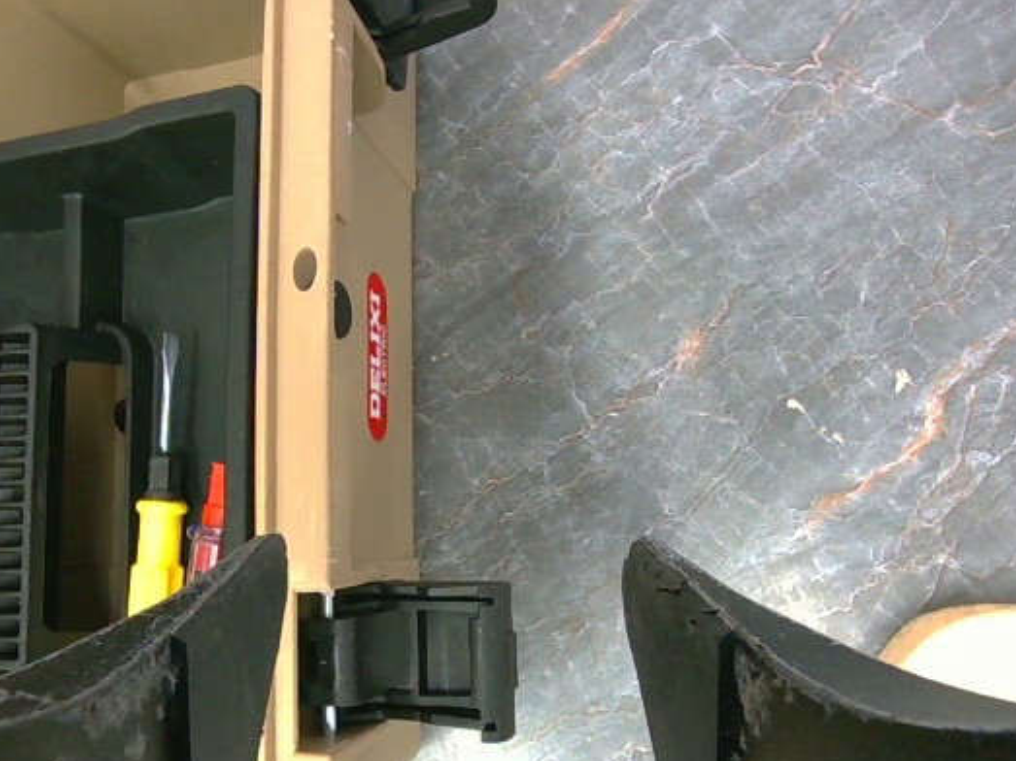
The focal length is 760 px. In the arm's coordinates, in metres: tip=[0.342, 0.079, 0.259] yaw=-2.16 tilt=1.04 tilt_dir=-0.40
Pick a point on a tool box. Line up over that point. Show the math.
Tool box: at (197, 175)
Where the gripper would land: (606, 558)
Error right in the picture ≈ -0.131 m
Error up in the picture ≈ 0.148 m
Picture right, in the arm's axes = (cos(yaw), sin(yaw)) = (cos(-2.16), sin(-2.16)) = (-0.556, -0.831)
Picture up, in the arm's axes = (-sin(yaw), cos(yaw)) = (0.831, -0.556)
Move = error right * picture right + error up * picture up = -0.131 * (-0.556, -0.831) + 0.148 * (0.831, -0.556) = (0.196, 0.027) m
Goal = tip + move = (0.342, 0.079) + (0.196, 0.027) = (0.538, 0.106) m
Length of the move = sqrt(0.196^2 + 0.027^2) = 0.198 m
Lined up before the move (within 0.02 m)? 0.198 >= 0.02, so no
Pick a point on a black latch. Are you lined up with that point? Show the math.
Black latch: at (408, 651)
Where the gripper would land: (606, 558)
Error right in the picture ≈ -0.053 m
Error up in the picture ≈ -0.032 m
Picture right, in the arm's axes = (cos(yaw), sin(yaw)) = (cos(-2.16), sin(-2.16)) = (-0.556, -0.831)
Picture up, in the arm's axes = (-sin(yaw), cos(yaw)) = (0.831, -0.556)
Move = error right * picture right + error up * picture up = -0.053 * (-0.556, -0.831) + (-0.032) * (0.831, -0.556) = (0.003, 0.062) m
Goal = tip + move = (0.342, 0.079) + (0.003, 0.062) = (0.345, 0.141) m
Length of the move = sqrt(0.003^2 + 0.062^2) = 0.062 m
Lined up (within 0.02 m)? 0.062 >= 0.02, so no
